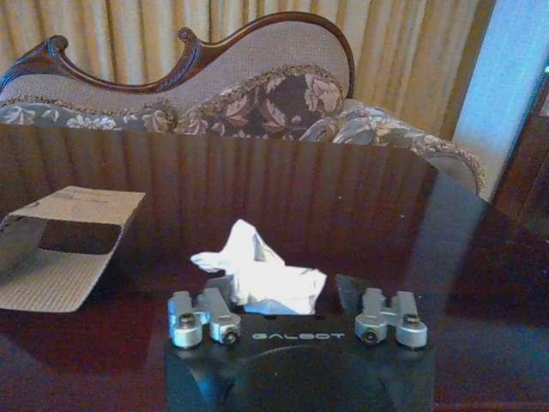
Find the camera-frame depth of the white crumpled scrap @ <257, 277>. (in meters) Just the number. 0.213
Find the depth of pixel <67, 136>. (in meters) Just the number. 0.470
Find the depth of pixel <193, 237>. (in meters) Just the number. 0.280
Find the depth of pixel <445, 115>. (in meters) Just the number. 2.354
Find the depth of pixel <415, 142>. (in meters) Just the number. 0.997
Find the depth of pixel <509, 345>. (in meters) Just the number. 0.202
